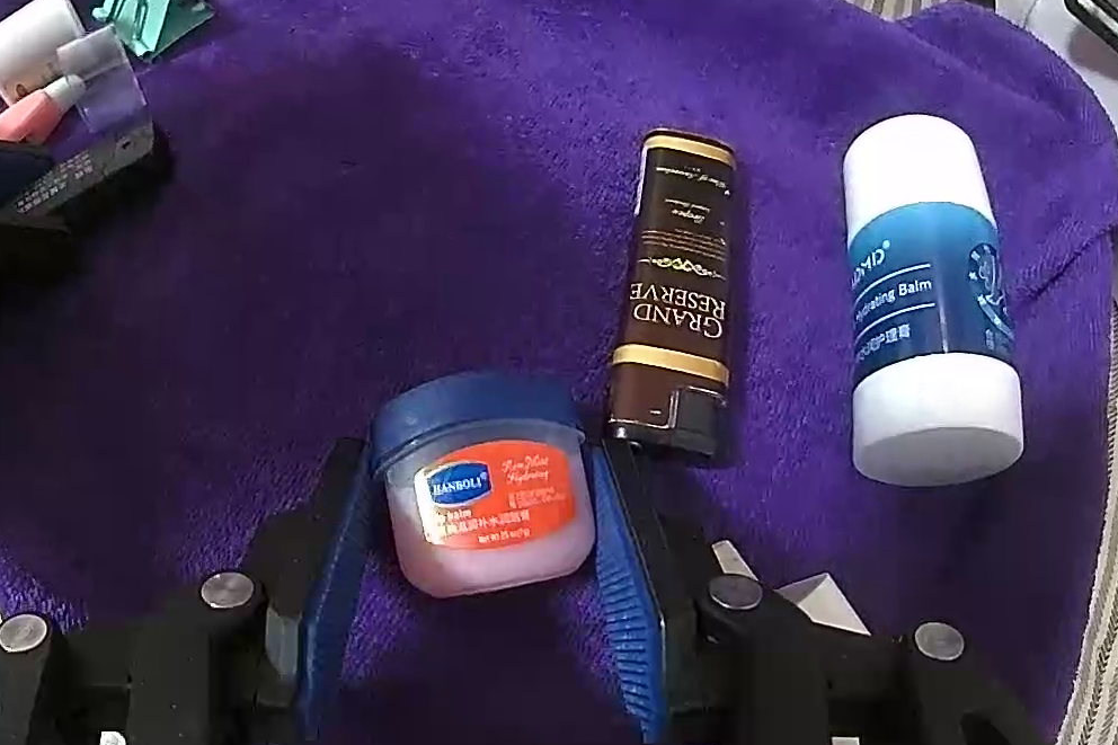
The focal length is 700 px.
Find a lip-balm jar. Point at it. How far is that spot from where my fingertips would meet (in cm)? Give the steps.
Where the fingertips would meet: at (488, 474), depth ≈ 12.9 cm
Lip-balm jar: at (477, 454), depth ≈ 10.7 cm
Ahead = object depth - fingertip depth = 10.7 - 12.9 = -2.2 cm
Right of the fingertips ≈ -0.2 cm
Down from the fingertips ≈ -1.0 cm
Distance = √(ahead² + right² + down²) = √((-2.2)² + (-0.2)² + (-1.0)²) = 2.4 cm
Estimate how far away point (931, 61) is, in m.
0.145
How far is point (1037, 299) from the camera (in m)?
0.127
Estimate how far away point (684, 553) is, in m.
0.088
